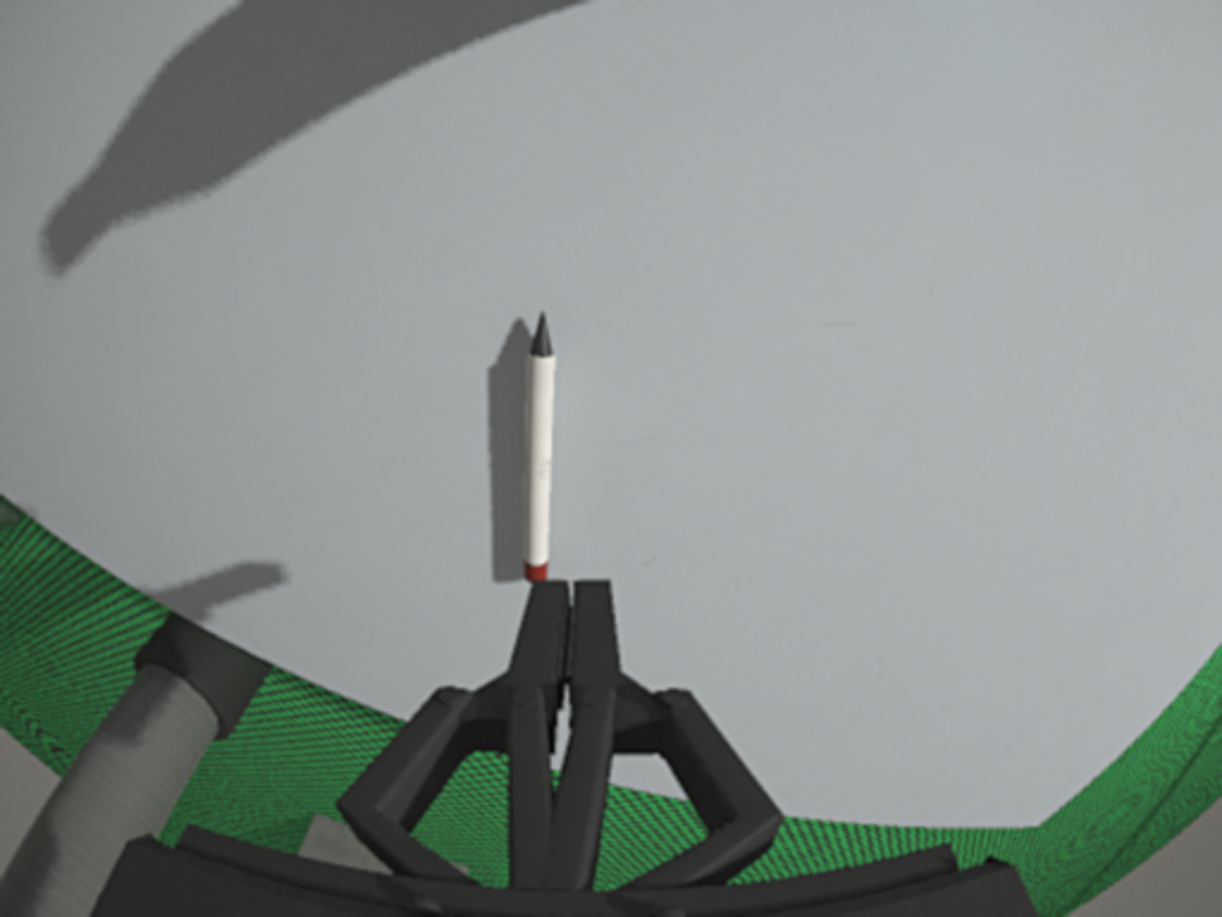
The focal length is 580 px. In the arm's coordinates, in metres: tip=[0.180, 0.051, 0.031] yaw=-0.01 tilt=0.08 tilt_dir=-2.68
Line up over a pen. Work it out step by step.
Pen: pixel (538, 450)
Spot straight below the gripper: (598, 458)
Gap right in the picture: about -0.021 m
Gap up in the picture: about 0.008 m
Picture right, in the arm's axes = (cos(yaw), sin(yaw)) = (cos(-0.01), sin(-0.01)) = (1.000, -0.010)
Picture up, in the arm's axes = (-sin(yaw), cos(yaw)) = (0.010, 1.000)
Move = gap right * picture right + gap up * picture up = -0.021 * (1.000, -0.010) + 0.008 * (0.010, 1.000) = (-0.021, 0.008) m
Target = tip + move = (0.180, 0.051) + (-0.021, 0.008) = (0.159, 0.059) m
Distance to move = sqrt((-0.021)^2 + 0.008^2) = 0.022 m
Already lined up (within 0.02 m)? 0.022 >= 0.02, so no
